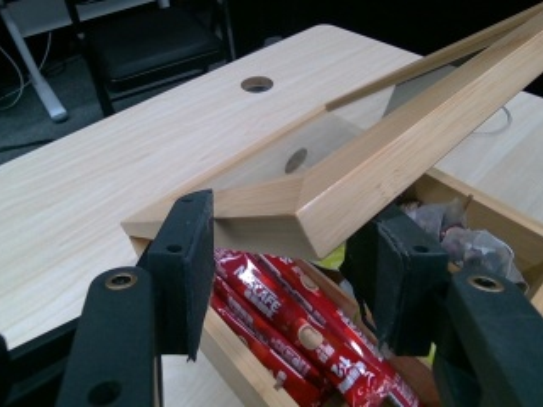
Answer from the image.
spatial distance the spot at 48,133 to the spot at 291,33 (cm): 119.8
sensor-to-spot at 391,241 distance (cm): 7.8
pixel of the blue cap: Not found.
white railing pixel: Not visible.
the lid at 416,128 vs the spot at 67,51 nearer: lid at 416,128
